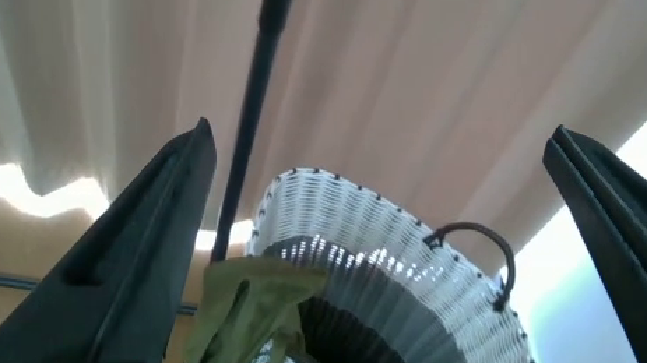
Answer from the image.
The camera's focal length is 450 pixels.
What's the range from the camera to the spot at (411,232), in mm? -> Relative to the camera, the spot at (411,232) sits at a depth of 727 millimeters.
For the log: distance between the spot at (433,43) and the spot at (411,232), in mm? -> Going straight from the spot at (433,43) to the spot at (411,232) covers 381 millimeters.
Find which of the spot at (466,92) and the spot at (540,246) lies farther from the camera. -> Comparing the spot at (540,246) and the spot at (466,92), the more distant object is the spot at (540,246).
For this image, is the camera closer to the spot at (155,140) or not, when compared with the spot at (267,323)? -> Nope.
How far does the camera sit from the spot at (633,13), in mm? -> The camera's distance to the spot at (633,13) comes out to 744 millimeters.
